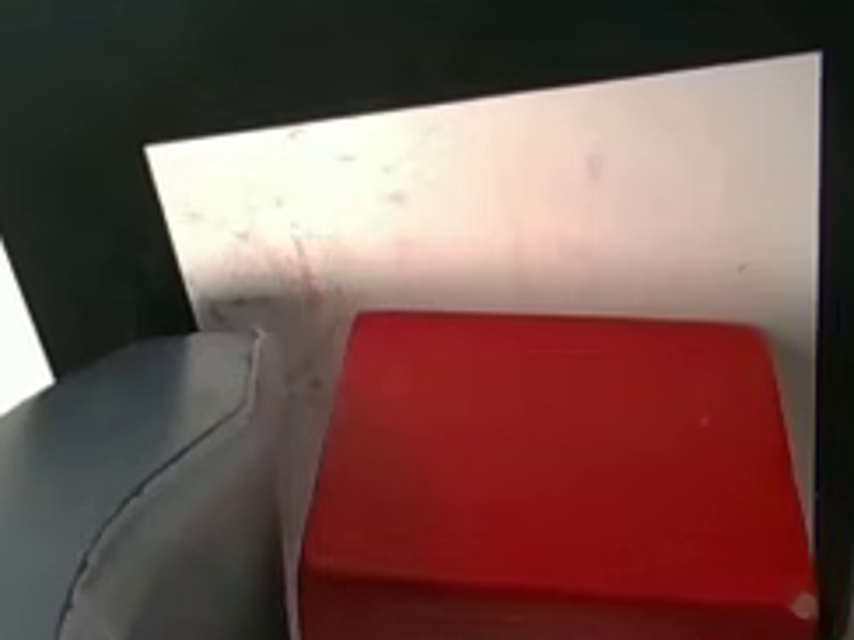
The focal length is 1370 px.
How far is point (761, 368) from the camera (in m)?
0.12
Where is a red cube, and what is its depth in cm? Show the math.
Pixel: (561, 610)
Endpoints: (301, 590), (812, 608)
Size in the image = √((812 − 301)² + (608 − 590)²) = 511 px
Physical size ≈ 3.9 cm
Depth = focal length × physical size ÷ size in the image = 1370 × 3.9 ÷ 511 = 10.5 cm
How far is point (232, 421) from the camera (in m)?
0.11
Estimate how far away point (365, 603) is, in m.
0.11
